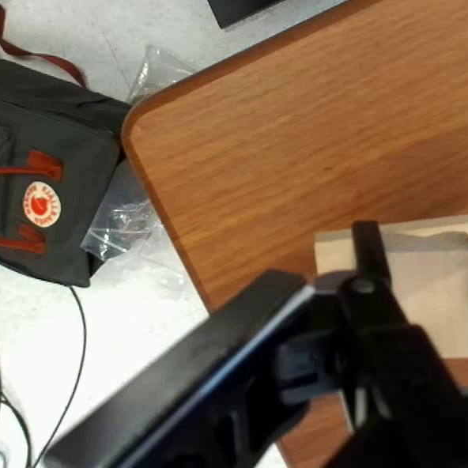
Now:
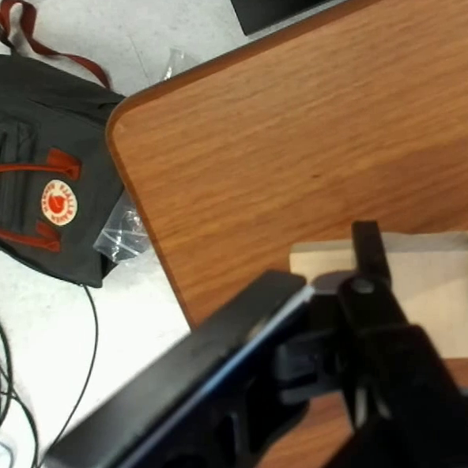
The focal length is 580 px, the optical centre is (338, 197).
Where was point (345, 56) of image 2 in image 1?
[352, 53]
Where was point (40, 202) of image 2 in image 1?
[22, 205]
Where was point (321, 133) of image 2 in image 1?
[331, 128]
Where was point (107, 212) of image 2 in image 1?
[92, 211]
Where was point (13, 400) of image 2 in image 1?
[2, 404]
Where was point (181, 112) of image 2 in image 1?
[197, 113]
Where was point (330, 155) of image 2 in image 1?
[340, 147]
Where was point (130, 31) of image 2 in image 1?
[103, 28]
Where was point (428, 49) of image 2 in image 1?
[430, 43]
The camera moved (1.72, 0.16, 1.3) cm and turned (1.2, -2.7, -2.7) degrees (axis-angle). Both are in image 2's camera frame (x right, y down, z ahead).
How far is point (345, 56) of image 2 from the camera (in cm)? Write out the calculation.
Match in image 1: (352, 53)
Lens distortion: small
Corrected for the turn = (352, 53) rotated by (-1.2, 2.7, 2.7) degrees = (386, 67)
Parallax in x = 386 - 345 = 41 px
Pixels from centre = 386 - 338 = 48 px
Depth = (focal length * move right - pixels from centre * move ahead) / parallax = (580 * 1.72 - 48 * 1.3) / 41 = (997.6 - 62.4) / 41 = 935.2 / 41 = 22.8 cm
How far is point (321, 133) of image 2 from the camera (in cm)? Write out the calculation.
Match in image 1: (331, 128)
Lens distortion: small
Corrected for the turn = (331, 128) rotated by (-1.2, 2.7, 2.7) degrees = (361, 141)
Parallax in x = 361 - 321 = 40 px
Pixels from centre = 361 - 338 = 23 px
Depth = (focal length * move right - pixels from centre * move ahead) / parallax = (580 * 1.72 - 23 * 1.3) / 40 = (997.6 - 29.9) / 40 = 967.7 / 40 = 24.2 cm
